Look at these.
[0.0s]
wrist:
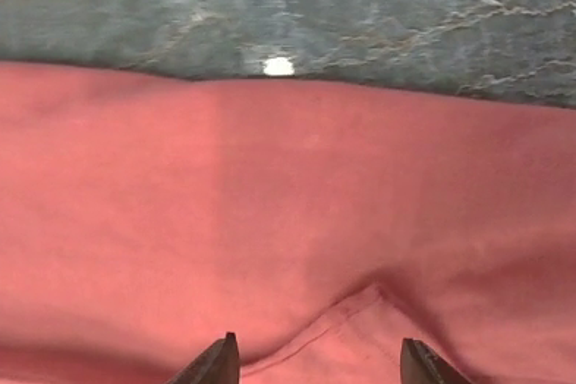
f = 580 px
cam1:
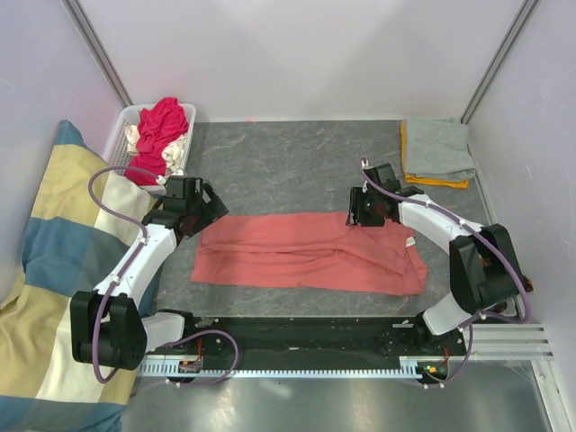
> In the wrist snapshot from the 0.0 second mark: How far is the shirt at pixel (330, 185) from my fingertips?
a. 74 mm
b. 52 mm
b
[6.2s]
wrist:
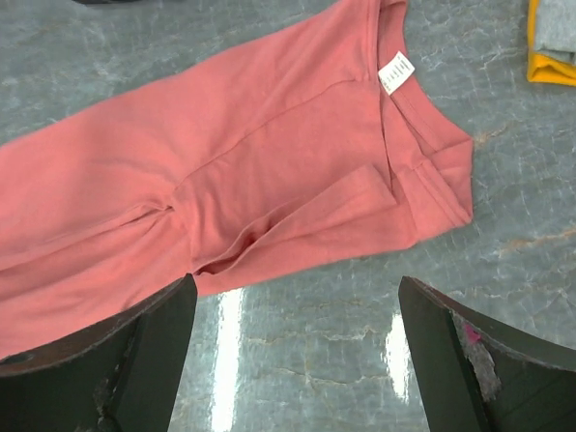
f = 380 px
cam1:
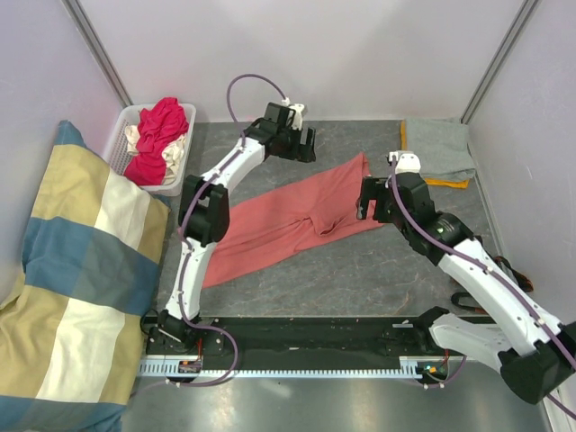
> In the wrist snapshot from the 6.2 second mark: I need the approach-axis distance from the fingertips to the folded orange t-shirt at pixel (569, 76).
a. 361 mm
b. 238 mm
b
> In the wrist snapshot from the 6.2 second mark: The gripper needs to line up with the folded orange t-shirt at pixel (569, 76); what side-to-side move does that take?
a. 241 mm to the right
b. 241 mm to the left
a
